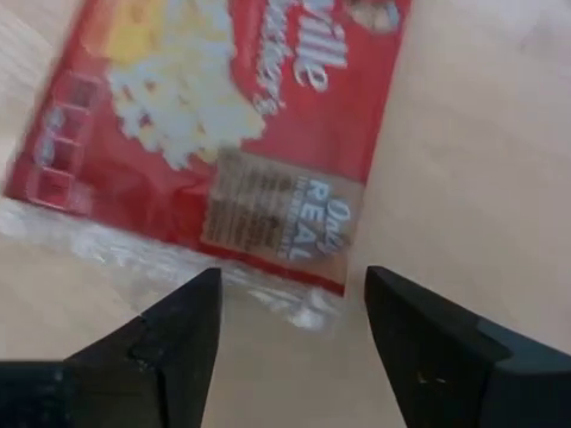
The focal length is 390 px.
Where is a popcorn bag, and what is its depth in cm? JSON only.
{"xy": [199, 144], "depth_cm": 10.6}
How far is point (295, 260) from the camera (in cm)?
10.2
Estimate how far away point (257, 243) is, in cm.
10.4
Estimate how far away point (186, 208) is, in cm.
10.6
